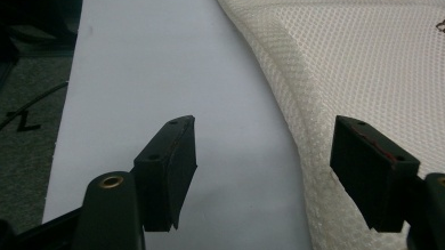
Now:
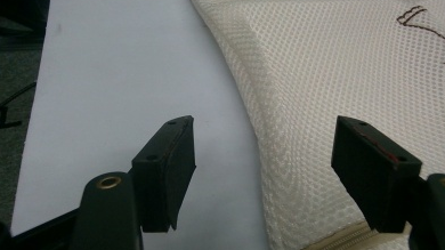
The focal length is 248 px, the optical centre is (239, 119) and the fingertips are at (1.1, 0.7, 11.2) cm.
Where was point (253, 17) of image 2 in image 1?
[288, 21]
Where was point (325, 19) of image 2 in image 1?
[362, 25]
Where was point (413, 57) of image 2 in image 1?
out of view
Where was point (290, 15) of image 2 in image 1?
[326, 20]
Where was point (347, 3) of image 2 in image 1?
[384, 9]
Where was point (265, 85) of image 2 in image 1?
[306, 89]
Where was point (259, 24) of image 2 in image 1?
[294, 28]
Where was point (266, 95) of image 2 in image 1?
[308, 100]
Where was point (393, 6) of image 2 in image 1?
[431, 12]
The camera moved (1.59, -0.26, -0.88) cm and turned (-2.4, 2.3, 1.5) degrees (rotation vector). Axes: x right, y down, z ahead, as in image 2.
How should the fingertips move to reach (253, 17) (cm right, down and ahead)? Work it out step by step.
Match in image 1: (288, 21)
Lens distortion: small
Without the rotation = (288, 21) rotated by (2.4, -2.3, -1.5) degrees = (276, 8)
Parallax in x = 276 - 253 = 23 px
Pixels from centre = 276 - 239 = 37 px
Depth = (focal length * move right - pixels from centre * move ahead) / parallax = (248 * 1.59 - 37 * (-0.88)) / 23 = (394.32 - (-32.56)) / 23 = 426.88 / 23 = 18.6 cm
Right of the camera = (x - centre x) * depth / focal length = (253 - 239) * 18.6 / 248 = 1.1 cm
Down from the camera = (y - centre y) * depth / focal length = (17 - 119) * 18.6 / 248 = -7.7 cm
From the fingertips = (right, down, depth) - fingertips = (1.1, -7.7, 18.6) - (1.1, 0.7, 11.2) = (0.0, -8.4, 7.4) cm
If I closed now, would that point be between the fingertips? no
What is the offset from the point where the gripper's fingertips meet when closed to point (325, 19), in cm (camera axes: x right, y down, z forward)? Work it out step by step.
Match in image 1: (362, 25)
Lens distortion: small
Without the rotation = (362, 25) rotated by (2.4, -2.3, -1.5) degrees = (349, 12)
Parallax in x = 349 - 325 = 24 px
Pixels from centre = 349 - 239 = 110 px
Depth = (focal length * move right - pixels from centre * move ahead) / parallax = (248 * 1.59 - 110 * (-0.88)) / 24 = (394.32 - (-96.8)) / 24 = 491.12 / 24 = 20.5 cm
Right of the camera = (x - centre x) * depth / focal length = (325 - 239) * 20.5 / 248 = 7.1 cm
Down from the camera = (y - centre y) * depth / focal length = (19 - 119) * 20.5 / 248 = -8.3 cm
From the fingertips = (right, down, depth) - fingertips = (7.1, -8.3, 20.5) - (1.1, 0.7, 11.2) = (6.0, -9.0, 9.3) cm
If I closed now, would that point be between the fingertips? no
